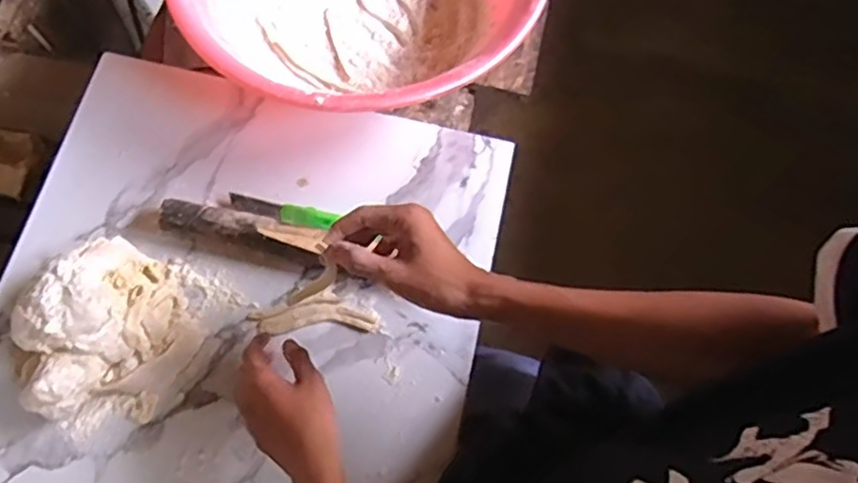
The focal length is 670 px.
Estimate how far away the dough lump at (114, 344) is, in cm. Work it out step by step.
Opposite edges: (193, 269), (69, 439)
True size ≈ 20.2 cm
Size in the image = √((193 − 69)² + (439 − 269)²) = 210 px
Depth = focal length × true size / size in the image = 670 × 20.2 / 210 = 64.4 cm
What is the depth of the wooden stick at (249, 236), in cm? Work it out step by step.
Opposite edges: (160, 209), (319, 252)
True size ≈ 17.1 cm
Size in the image = √((319 − 160)² + (252 − 209)²) = 165 px
Depth = focal length × true size / size in the image = 670 × 17.1 / 165 = 69.4 cm
